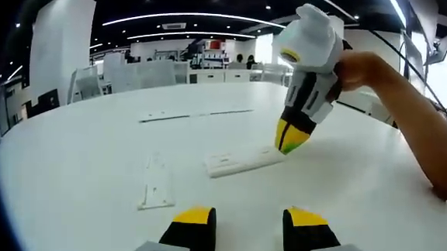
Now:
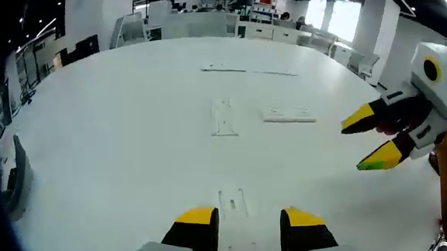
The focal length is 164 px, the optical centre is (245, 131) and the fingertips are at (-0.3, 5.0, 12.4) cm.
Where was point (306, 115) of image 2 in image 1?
[268, 156]
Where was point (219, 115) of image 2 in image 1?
[148, 179]
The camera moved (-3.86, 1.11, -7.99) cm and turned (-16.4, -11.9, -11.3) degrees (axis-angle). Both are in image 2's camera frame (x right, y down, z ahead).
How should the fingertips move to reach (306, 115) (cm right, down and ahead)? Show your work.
Match in image 1: (268, 156)
Lens distortion: small
Corrected for the turn = (268, 156) rotated by (16.4, 11.9, 11.3) degrees = (303, 117)
Shift in x = 303 - 306 = -3 px, too small to triangulate
Depth ≈ 30.7 cm
Right of the camera ≈ 12.0 cm
Down from the camera ≈ -3.1 cm
Offset = (right, down, depth) - fingertips = (12.0, -3.1, 30.7) - (-0.3, 5.0, 12.4) = (12.3, -8.1, 18.3) cm
Is that point where the fingertips would close? no
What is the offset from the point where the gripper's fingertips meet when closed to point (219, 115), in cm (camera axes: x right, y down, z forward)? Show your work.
Match in image 1: (148, 179)
Lens distortion: too large to triangulate
Depth ≈ 27.9 cm
Right of the camera ≈ -4.6 cm
Down from the camera ≈ -2.8 cm
Offset = (right, down, depth) - fingertips = (-4.6, -2.8, 27.9) - (-0.3, 5.0, 12.4) = (-4.3, -7.8, 15.5) cm
Is that point where the fingertips would close? no
